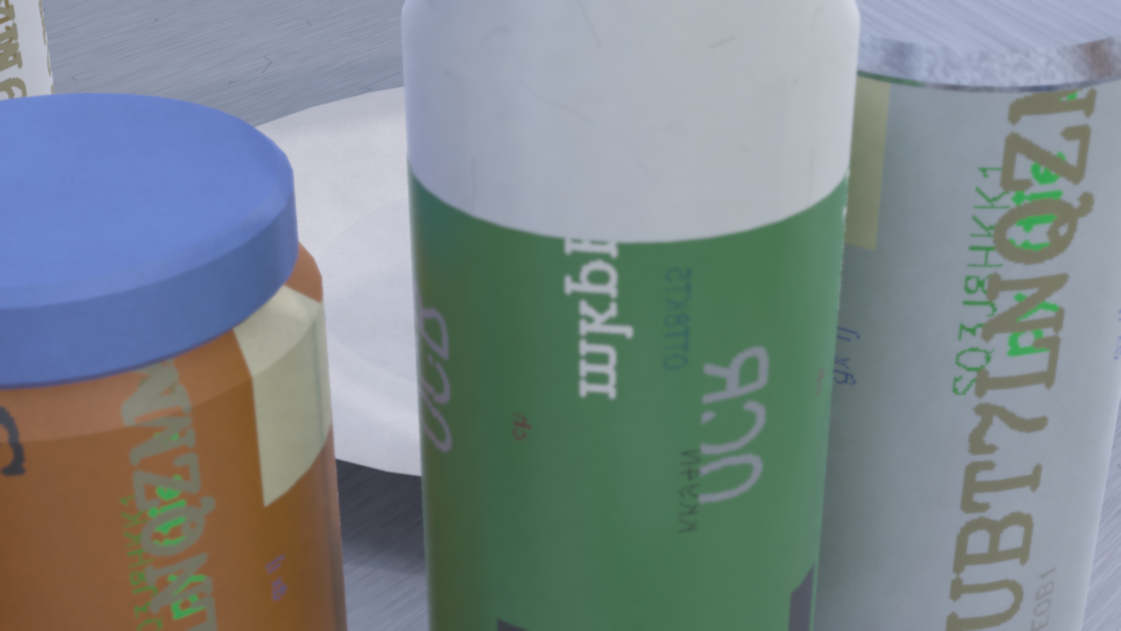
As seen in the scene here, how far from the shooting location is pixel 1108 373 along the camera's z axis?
0.293 meters

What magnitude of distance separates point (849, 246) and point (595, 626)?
0.233ft

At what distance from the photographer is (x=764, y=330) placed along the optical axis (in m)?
0.233

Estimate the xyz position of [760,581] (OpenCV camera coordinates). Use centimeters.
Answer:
(2.8, 3.7, 25.3)

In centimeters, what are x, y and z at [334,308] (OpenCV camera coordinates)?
(-5.5, -0.2, 44.2)

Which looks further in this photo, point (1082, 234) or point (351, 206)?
point (351, 206)

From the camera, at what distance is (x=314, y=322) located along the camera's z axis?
266mm

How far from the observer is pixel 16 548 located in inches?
9.61

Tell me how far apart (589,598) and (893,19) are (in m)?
0.097

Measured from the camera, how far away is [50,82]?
429 mm

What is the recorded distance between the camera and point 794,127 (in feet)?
0.729

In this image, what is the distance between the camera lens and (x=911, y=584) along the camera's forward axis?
0.982ft

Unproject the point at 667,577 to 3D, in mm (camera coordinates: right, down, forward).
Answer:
(14, 35, 246)

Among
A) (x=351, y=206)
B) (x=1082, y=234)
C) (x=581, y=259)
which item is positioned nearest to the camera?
(x=581, y=259)

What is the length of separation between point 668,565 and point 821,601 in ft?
0.235

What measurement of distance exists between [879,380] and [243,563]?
0.101 m

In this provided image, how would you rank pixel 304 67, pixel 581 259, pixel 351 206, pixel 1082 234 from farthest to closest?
1. pixel 304 67
2. pixel 351 206
3. pixel 1082 234
4. pixel 581 259

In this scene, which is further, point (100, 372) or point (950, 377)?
point (950, 377)

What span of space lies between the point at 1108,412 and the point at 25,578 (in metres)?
0.172

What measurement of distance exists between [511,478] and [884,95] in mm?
78

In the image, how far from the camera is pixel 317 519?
27.7 centimetres

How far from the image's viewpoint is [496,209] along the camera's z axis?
22.5 cm

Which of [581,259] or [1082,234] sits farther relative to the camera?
[1082,234]
